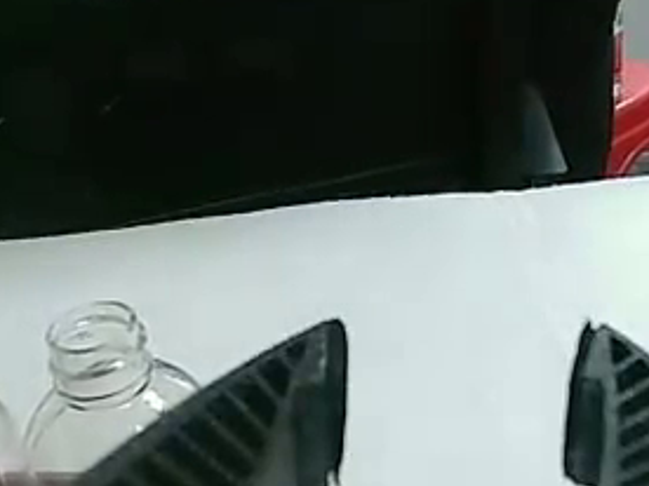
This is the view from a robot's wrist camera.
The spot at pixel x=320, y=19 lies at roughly 65.6 cm from the camera.
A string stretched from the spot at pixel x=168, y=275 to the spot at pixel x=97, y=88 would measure 21.8 cm.
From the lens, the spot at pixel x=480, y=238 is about 50.8 cm away.
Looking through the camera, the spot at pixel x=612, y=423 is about 11.4 cm away.
